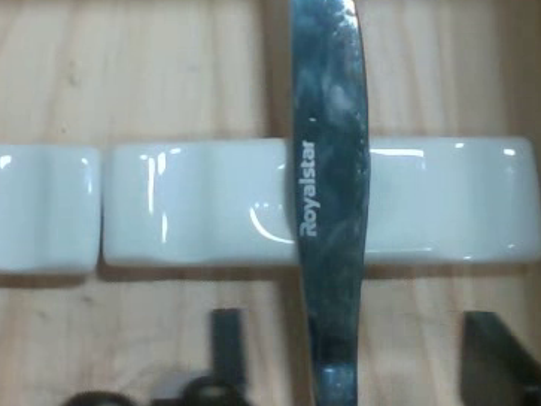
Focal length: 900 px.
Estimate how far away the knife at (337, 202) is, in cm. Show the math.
Real size ≈ 1.8 cm
Edge pixels: (293, 204), (368, 202)
Apparent size = √((368 - 293)² + (204 - 202)²) = 75 px
Depth = focal length · real size / apparent size = 900 · 1.8 / 75 = 21.6 cm
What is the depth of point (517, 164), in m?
0.231
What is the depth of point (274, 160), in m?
0.226
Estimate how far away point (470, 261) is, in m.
0.225
